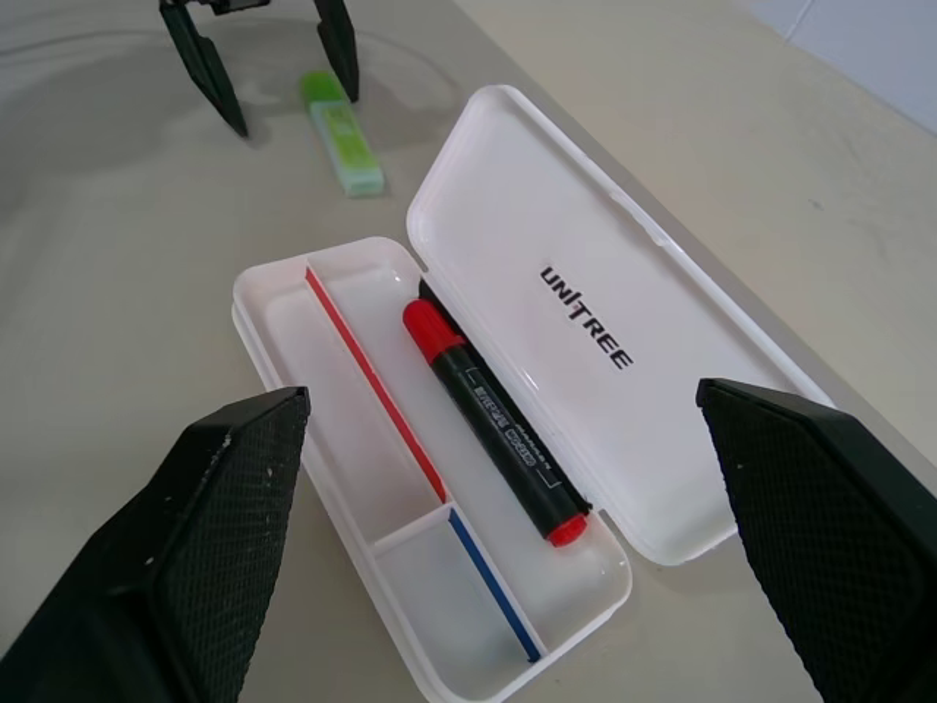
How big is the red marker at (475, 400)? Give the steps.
Real size ≈ 12.9 cm
Edge pixels: (407, 307), (578, 538)
Size in pixels = sqrt((578 - 407)^2 + (538 - 307)^2) = 287 px
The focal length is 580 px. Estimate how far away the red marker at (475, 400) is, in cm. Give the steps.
Distance = focal length * real size / size in pixels = 580 * 12.9 / 287 = 26.1 cm
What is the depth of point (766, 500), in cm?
8.1
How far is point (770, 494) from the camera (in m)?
0.080
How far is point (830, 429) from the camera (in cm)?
7.1
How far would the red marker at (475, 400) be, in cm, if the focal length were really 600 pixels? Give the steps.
Distance = focal length * real size / size in pixels = 600 * 12.9 / 287 = 27.0 cm
